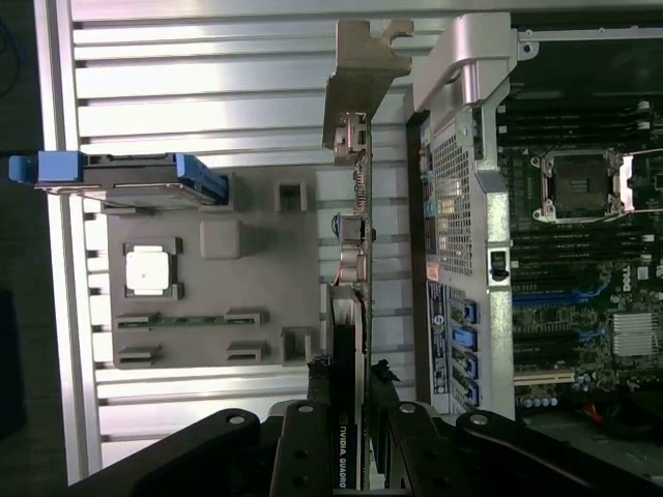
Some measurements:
**Could you check which is nearer to the camera, pixel <170, 178> or pixel <411, 174>?**
pixel <170, 178>

**Range to pixel <545, 322>, in cm? Leave out the unit.**
42.7

**In three-dimensional space, how far apart are pixel <545, 322> and pixel <411, 174>, in cm? Leave out the unit.**
21.1

